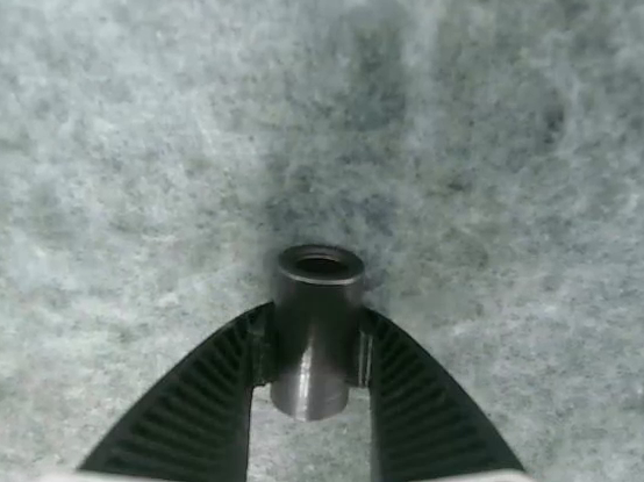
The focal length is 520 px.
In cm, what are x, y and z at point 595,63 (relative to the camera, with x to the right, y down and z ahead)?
(5.2, -3.4, 9.7)

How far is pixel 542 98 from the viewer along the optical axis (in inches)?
3.97

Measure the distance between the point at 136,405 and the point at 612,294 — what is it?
104 mm

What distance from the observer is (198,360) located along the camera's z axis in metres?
0.104

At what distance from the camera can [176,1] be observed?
99mm

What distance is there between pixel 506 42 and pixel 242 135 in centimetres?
5.5

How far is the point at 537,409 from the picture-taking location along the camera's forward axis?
0.445 feet

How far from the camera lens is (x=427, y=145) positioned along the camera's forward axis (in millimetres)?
107

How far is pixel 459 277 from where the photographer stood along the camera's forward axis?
12.0 centimetres

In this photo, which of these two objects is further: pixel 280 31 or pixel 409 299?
pixel 409 299

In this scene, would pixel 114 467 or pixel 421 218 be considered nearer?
pixel 114 467

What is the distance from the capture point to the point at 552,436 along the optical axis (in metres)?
0.139

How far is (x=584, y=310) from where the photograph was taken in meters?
0.122

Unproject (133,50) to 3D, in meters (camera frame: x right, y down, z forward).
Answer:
(-0.037, -0.037, 0.104)

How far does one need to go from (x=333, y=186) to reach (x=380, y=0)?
3.7 centimetres

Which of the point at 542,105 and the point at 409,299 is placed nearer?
the point at 542,105

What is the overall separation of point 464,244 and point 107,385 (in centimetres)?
9.9

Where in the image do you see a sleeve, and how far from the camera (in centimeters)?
(313, 360), 11.2 centimeters
